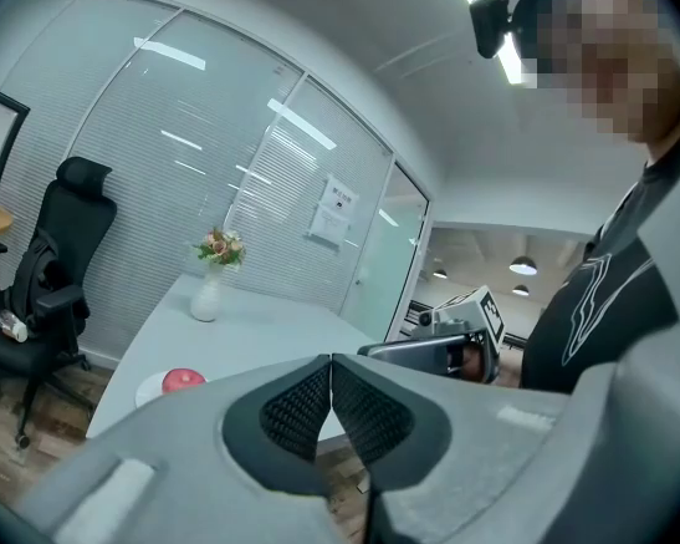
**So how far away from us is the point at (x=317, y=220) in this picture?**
Roughly 1.354 m from the viewpoint.

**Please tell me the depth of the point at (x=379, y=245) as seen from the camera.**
I'd say 1.859 m.

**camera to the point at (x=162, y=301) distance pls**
Around 0.507 m.

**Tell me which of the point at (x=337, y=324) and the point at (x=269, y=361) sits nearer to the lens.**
The point at (x=269, y=361) is closer to the camera.

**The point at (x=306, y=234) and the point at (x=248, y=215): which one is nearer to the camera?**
Looks like the point at (x=248, y=215).

